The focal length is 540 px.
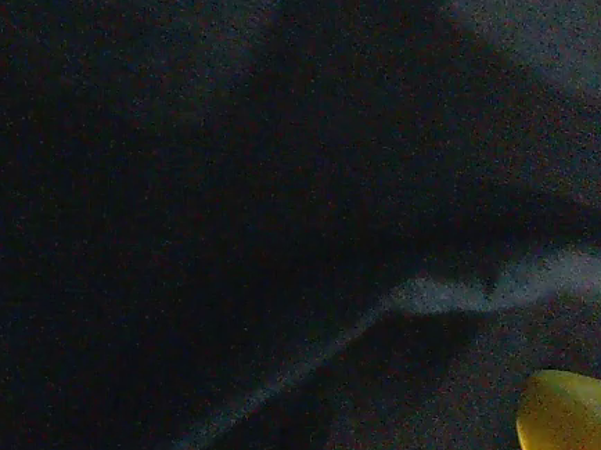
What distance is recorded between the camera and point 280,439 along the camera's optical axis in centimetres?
11.3

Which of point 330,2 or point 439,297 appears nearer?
point 330,2

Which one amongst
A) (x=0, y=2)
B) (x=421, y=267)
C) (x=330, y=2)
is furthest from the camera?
(x=421, y=267)

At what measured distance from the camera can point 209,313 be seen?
0.329 ft

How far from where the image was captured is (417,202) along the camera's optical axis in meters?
0.117

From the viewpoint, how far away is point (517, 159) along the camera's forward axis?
126 millimetres

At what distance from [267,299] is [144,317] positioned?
0.079 feet

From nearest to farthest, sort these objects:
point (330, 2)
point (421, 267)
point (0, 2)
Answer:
point (0, 2), point (330, 2), point (421, 267)

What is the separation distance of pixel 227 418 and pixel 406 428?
0.048 m

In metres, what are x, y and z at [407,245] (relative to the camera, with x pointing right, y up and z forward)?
(0.023, -0.004, 0.120)

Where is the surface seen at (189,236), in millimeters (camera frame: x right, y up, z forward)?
(-20, -2, 95)

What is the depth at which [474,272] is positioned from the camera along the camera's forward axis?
12.8cm

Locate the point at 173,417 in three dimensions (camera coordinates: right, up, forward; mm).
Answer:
(-23, -34, 97)

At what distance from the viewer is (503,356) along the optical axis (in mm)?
138

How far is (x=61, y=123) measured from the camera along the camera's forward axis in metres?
0.082

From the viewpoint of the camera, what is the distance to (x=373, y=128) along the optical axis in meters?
0.107

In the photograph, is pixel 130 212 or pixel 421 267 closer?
pixel 130 212

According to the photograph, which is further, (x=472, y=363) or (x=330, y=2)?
(x=472, y=363)

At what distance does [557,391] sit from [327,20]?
0.073 meters

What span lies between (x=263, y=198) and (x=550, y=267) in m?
0.080

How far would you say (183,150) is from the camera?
0.300 feet

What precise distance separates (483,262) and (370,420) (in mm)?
45

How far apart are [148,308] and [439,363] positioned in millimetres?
71
